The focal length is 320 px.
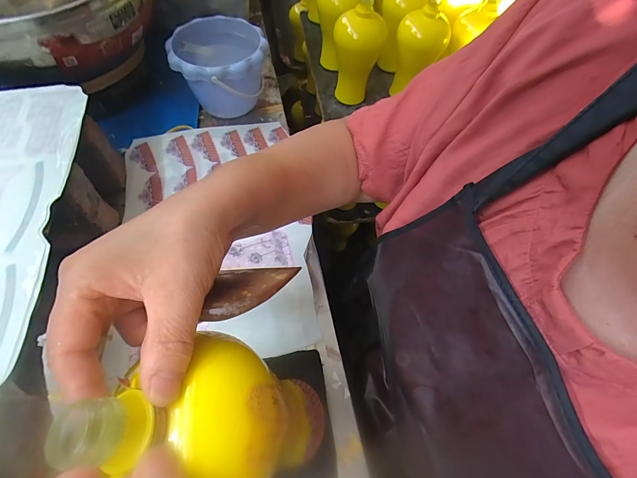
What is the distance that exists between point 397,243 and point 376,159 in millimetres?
82

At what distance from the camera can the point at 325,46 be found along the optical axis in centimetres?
68.8

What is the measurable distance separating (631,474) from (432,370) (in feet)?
0.357

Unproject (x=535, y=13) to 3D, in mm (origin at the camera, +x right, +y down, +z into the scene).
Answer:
(132, -138, 193)

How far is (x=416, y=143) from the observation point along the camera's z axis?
0.856 feet

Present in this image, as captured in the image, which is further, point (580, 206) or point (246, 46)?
point (246, 46)

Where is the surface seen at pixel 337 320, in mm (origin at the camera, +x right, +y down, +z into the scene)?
(28, 120, 480)

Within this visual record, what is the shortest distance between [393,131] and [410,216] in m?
0.078

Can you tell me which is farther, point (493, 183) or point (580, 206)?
point (493, 183)

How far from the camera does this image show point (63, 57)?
1.353 feet

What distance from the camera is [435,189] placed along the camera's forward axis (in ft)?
0.845

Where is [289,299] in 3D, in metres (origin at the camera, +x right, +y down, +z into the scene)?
(-0.037, 0.076, 0.409)

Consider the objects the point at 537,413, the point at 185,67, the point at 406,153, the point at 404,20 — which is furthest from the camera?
the point at 404,20

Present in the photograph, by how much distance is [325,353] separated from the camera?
1.281 ft

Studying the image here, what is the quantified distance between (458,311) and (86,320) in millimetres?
227

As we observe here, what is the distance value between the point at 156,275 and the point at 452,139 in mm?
220

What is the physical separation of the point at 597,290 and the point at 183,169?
20.57 inches

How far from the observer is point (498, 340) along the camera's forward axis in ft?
0.687

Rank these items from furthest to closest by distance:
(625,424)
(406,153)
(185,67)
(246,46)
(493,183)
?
(246,46) > (185,67) > (406,153) > (493,183) > (625,424)

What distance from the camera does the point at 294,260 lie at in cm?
43.7

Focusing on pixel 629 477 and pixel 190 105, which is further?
pixel 190 105

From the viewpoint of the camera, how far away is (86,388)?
0.157m

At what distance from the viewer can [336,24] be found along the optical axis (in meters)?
0.612
